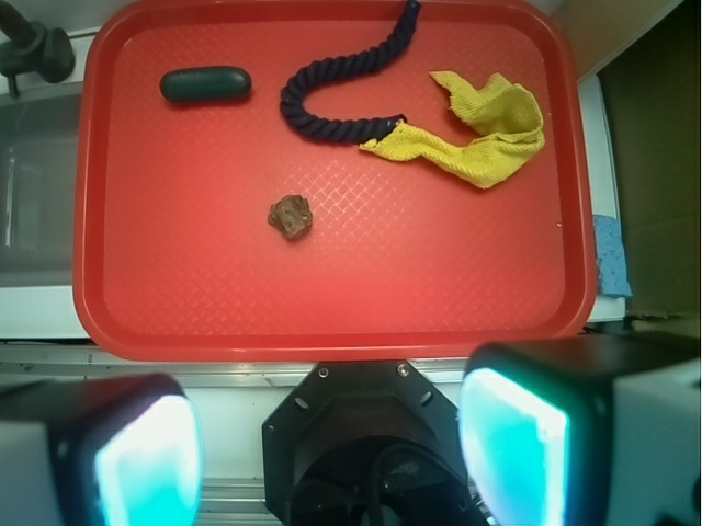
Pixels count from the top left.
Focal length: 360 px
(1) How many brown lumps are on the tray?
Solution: One.
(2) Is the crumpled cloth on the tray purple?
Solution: No, it's yellow.
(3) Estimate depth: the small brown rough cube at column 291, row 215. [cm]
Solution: From where the picture was taken, the small brown rough cube at column 291, row 215 is about 26.0 centimetres away.
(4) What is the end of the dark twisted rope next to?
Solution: The end of the rope is next to the cloth.
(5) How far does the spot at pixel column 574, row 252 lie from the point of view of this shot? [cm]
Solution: From where the picture was taken, the spot at pixel column 574, row 252 is about 28.5 centimetres away.
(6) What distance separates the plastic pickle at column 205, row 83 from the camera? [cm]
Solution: The distance from the camera to the plastic pickle at column 205, row 83 is 27.7 centimetres.
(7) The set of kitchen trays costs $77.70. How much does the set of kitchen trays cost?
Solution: The set of kitchen trays costs $77.70.
